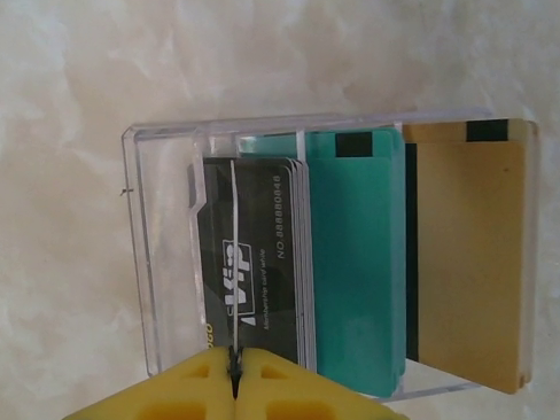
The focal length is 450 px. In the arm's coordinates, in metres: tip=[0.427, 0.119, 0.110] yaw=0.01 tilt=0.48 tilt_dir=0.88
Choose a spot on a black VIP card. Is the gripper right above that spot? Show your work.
Black VIP card: pixel (265, 278)
Where the gripper would land: (158, 269)
Error right in the image ≈ 0.029 m
Error up in the image ≈ 0.005 m
Image right, in the arm's axes = (cos(yaw), sin(yaw)) = (cos(0.01), sin(0.01)) = (1.000, 0.010)
Image up, in the arm's axes = (-sin(yaw), cos(yaw)) = (-0.010, 1.000)
Move = error right × image right + error up × image up = 0.029 × (1.000, 0.010) + 0.005 × (-0.010, 1.000) = (0.029, 0.005) m
Goal = tip + move = (0.427, 0.119) + (0.029, 0.005) = (0.456, 0.124) m
Distance to move = √(0.029² + 0.005²) = 0.029 m
Lined up (within 0.02 m)? 0.029 ≥ 0.02, so no
